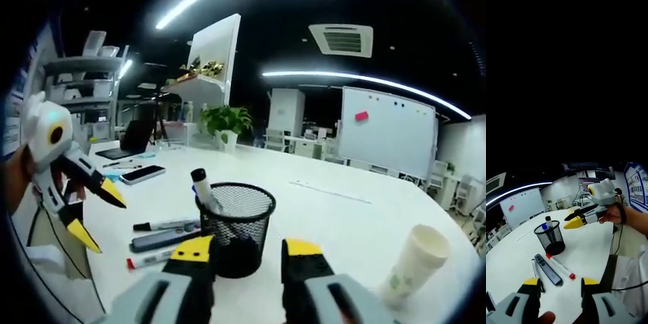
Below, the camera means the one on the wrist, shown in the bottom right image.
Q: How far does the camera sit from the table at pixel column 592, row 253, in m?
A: 0.215 m
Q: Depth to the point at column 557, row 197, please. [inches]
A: 181.2 in
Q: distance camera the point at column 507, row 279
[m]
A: 0.183 m
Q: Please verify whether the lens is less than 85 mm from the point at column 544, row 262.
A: no
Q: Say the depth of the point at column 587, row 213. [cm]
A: 17.4 cm
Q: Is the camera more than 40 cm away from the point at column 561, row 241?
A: no
